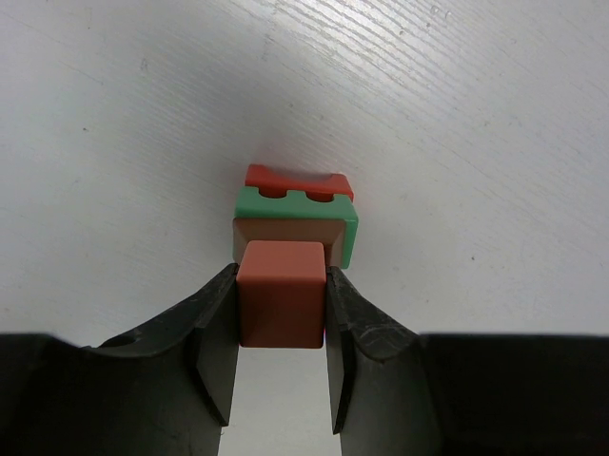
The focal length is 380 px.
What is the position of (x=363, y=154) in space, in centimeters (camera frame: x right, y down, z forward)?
(4.0, -4.6, 22.3)

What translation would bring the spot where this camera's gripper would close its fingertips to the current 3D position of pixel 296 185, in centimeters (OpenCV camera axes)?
(0.5, -4.1, 5.1)

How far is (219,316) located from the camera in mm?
100

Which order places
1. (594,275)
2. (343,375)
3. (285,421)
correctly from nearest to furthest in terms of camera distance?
(343,375)
(594,275)
(285,421)

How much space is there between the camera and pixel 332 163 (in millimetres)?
225

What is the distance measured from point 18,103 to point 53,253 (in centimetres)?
9.7

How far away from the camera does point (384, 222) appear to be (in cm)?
24.6

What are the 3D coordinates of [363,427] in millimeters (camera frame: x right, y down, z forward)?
(12, 36, 67)

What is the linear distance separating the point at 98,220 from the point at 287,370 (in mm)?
184

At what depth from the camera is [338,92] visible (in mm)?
206

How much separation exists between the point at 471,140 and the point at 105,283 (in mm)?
258

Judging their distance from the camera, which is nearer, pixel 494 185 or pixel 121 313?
pixel 494 185

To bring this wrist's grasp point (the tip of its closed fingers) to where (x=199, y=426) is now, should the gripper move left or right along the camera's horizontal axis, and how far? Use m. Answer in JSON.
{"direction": "left", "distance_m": 0.017}

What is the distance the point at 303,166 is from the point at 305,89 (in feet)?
0.145

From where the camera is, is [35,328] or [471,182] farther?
[35,328]

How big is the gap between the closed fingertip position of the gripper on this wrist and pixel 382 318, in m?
0.064

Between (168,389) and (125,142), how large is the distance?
187 mm

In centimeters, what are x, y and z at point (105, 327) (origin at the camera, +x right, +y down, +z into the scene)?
(-14.5, 7.2, 27.9)

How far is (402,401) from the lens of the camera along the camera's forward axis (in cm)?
5.0

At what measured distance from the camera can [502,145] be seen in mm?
224

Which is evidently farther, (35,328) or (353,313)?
(35,328)

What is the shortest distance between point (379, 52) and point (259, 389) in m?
0.270

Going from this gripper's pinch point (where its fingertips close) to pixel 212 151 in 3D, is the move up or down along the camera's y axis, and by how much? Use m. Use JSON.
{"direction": "up", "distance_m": 0.064}

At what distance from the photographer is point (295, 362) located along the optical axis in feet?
0.996

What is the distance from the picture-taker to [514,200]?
9.52 inches

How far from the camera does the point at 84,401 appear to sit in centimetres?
4.4

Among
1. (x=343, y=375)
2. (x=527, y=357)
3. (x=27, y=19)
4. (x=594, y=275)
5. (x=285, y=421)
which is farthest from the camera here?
(x=285, y=421)
